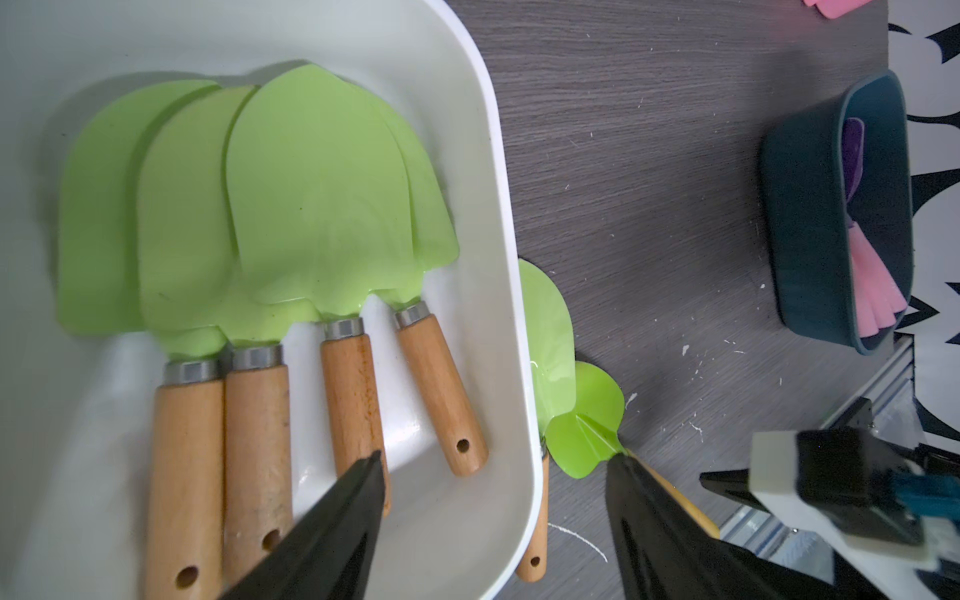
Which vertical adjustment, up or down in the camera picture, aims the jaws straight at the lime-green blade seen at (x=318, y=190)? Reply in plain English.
Head up to aim at the lime-green blade seen at (x=318, y=190).
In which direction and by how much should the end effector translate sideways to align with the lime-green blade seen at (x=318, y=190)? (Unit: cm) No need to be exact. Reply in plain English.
Estimate: 7 centimeters to the left.
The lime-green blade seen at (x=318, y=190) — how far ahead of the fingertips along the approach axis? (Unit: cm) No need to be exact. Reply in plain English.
8 centimeters forward.
